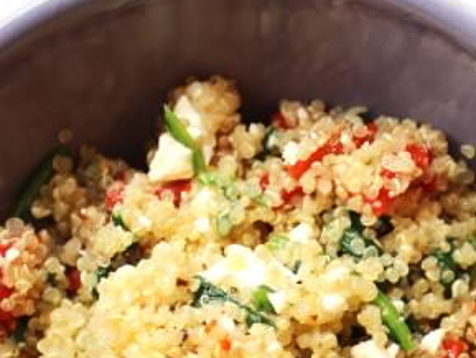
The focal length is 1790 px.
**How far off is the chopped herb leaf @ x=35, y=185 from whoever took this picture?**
35 centimetres.

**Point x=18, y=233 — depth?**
34 centimetres.

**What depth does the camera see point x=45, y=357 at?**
34 centimetres.

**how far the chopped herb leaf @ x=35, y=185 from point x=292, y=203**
5 centimetres.

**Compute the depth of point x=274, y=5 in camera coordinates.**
34 centimetres.

